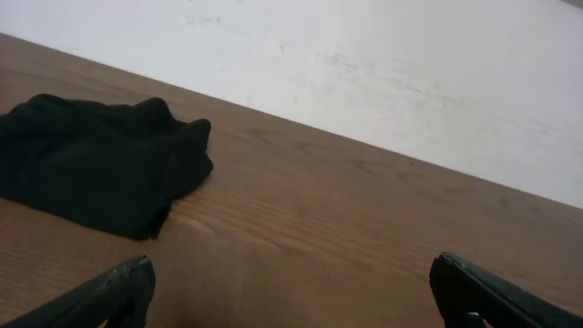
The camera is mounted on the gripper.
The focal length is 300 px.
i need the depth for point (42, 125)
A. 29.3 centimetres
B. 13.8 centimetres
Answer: A.
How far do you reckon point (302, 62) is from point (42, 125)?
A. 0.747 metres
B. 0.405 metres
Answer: B.
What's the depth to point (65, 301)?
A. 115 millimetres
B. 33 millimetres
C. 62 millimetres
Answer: C.
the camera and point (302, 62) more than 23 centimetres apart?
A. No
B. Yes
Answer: B.
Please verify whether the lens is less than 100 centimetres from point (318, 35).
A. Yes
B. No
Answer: A.
